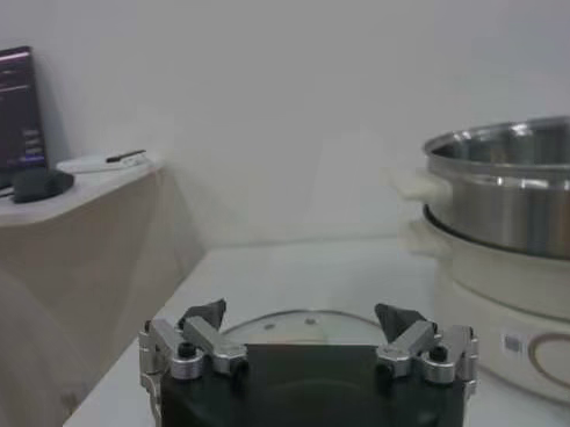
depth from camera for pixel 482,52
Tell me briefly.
The depth is 25 inches.
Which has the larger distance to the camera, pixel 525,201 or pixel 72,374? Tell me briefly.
Pixel 72,374, it's more distant.
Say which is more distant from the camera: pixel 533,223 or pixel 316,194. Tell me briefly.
That would be pixel 316,194.
